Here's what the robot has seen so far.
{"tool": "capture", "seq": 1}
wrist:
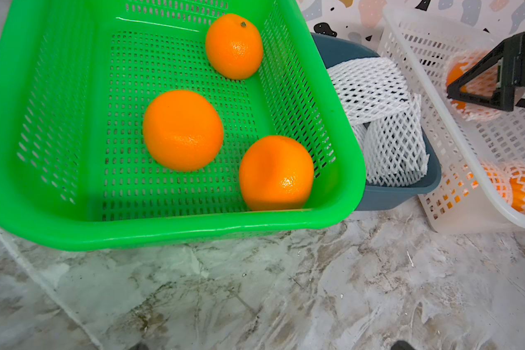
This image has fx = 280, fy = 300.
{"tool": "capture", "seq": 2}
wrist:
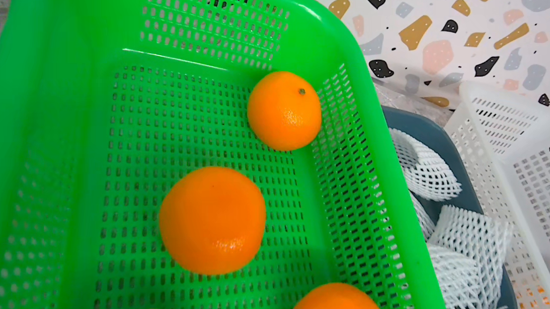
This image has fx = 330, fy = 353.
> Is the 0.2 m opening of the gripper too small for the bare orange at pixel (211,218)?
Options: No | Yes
No
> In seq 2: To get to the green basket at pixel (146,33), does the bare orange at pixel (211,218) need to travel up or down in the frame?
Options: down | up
up
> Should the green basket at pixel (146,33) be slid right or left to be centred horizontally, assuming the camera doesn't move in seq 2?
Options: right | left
right
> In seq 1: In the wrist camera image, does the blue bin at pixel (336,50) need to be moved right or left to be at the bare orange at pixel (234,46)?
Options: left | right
left
